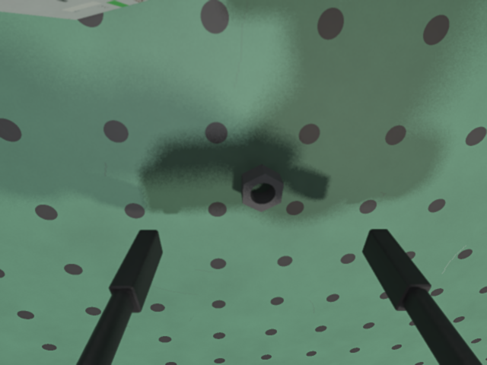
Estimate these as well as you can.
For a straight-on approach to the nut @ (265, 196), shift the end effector 3 mm right and 7 mm up.
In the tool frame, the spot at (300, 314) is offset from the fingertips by 37 mm right, 112 mm down and 35 mm forward.
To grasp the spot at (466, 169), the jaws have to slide right.
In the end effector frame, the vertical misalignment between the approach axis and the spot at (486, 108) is 49 mm up.
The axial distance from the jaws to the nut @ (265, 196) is 25 mm.
